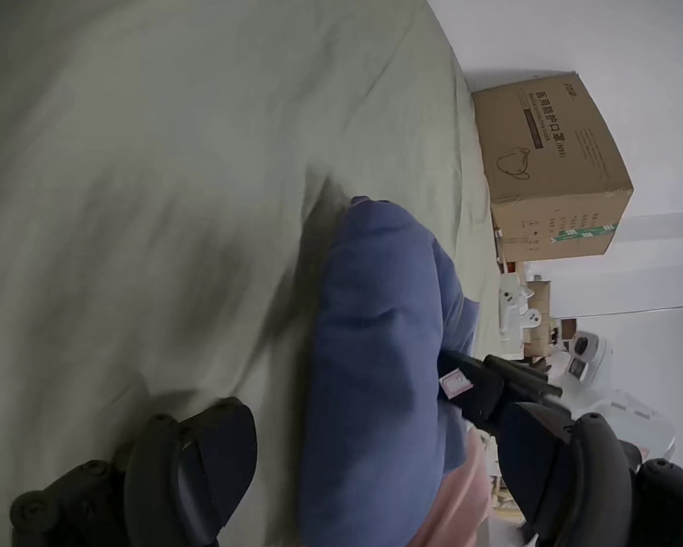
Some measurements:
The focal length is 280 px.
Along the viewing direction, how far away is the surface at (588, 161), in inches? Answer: Roughly 23.9 inches.
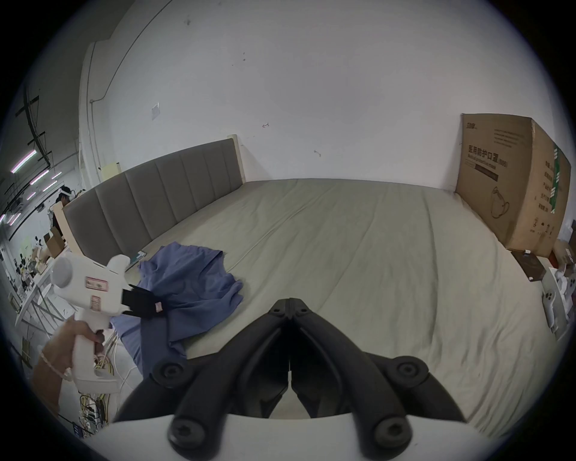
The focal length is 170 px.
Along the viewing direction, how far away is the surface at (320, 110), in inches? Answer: Roughly 32.6 inches.
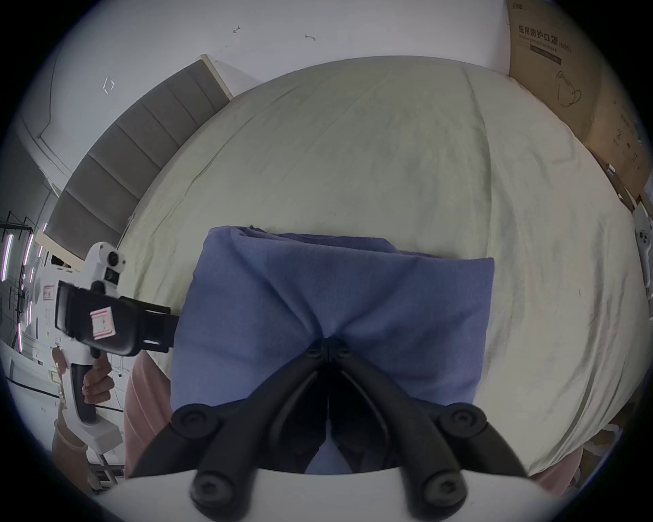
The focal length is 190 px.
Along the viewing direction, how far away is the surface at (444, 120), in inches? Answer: Roughly 7.5 inches.
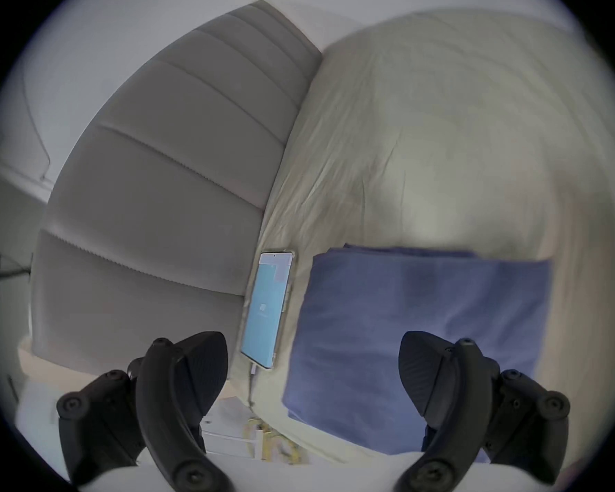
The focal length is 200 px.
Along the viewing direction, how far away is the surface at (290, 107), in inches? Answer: Roughly 16.0 inches.
